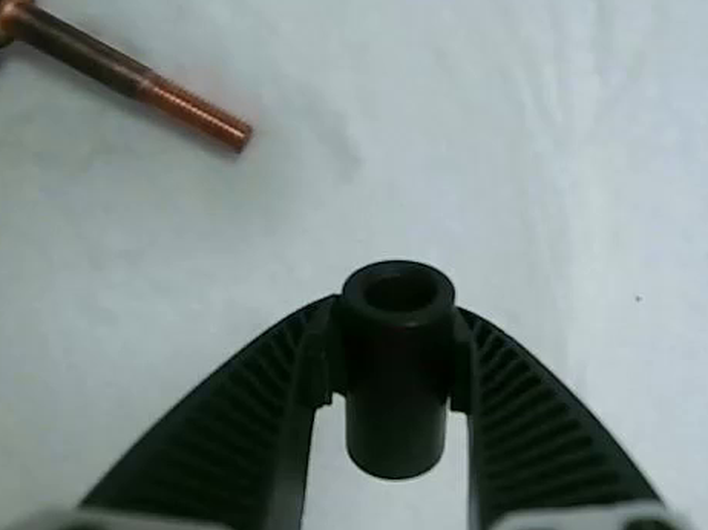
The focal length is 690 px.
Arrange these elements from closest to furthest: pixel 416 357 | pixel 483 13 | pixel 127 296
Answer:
1. pixel 416 357
2. pixel 483 13
3. pixel 127 296

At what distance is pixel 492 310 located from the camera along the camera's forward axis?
19.7 centimetres

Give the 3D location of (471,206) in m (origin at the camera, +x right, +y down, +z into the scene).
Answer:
(0.033, -0.016, 0.190)

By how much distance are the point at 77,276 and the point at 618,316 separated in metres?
0.156

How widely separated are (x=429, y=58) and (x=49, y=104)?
104mm

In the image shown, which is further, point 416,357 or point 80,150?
point 80,150

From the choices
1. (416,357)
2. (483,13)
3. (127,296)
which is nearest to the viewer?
(416,357)

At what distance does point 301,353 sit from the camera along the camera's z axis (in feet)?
0.392

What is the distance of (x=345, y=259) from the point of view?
0.198 m

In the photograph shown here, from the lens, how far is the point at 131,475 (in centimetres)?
9.1

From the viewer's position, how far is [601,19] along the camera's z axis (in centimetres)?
17.2

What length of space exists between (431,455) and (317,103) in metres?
0.097

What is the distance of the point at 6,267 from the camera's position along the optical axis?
20.9 cm

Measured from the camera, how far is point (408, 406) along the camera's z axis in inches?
5.19

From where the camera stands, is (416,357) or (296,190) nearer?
(416,357)

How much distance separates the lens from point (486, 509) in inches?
3.24

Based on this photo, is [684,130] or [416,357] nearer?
[416,357]

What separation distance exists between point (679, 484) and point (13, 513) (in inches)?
8.11

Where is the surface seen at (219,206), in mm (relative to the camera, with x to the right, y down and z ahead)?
(-37, -17, 197)

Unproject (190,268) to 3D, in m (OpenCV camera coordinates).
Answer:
(-0.046, 0.001, 0.203)

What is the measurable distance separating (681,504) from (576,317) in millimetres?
69

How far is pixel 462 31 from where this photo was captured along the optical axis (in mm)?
177
